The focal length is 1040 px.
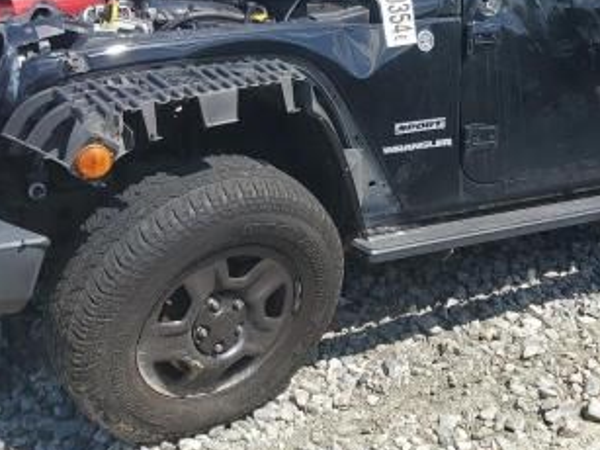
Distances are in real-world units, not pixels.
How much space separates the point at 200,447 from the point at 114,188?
0.92m

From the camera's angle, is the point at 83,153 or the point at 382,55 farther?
the point at 382,55

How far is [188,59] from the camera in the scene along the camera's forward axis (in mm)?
3397

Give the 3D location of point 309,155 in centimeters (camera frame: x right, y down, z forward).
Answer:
(4, -25, 373)

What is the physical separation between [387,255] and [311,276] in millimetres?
288

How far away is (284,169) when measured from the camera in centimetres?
381

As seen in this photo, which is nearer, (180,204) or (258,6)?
(180,204)

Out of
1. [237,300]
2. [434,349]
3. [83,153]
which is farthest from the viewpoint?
[434,349]

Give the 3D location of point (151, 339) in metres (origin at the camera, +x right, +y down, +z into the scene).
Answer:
(-0.48, 0.36, 3.40)

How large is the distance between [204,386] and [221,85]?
104 cm

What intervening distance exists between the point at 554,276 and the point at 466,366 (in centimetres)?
98

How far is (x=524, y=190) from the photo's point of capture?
4.13 metres

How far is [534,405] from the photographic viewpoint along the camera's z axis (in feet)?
12.6

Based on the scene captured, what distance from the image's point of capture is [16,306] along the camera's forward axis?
3.18 meters

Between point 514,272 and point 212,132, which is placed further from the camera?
point 514,272

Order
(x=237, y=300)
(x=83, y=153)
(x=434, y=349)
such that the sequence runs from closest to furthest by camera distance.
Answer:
(x=83, y=153) → (x=237, y=300) → (x=434, y=349)

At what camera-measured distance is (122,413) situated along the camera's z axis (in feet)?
11.2

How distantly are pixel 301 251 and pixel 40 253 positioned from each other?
862mm

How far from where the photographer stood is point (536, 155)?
4085mm

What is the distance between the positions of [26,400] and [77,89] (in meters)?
1.33

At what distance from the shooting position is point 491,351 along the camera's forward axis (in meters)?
4.22

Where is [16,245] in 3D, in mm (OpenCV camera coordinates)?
(-837, 58, 3115)

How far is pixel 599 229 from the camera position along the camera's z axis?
5.40 metres
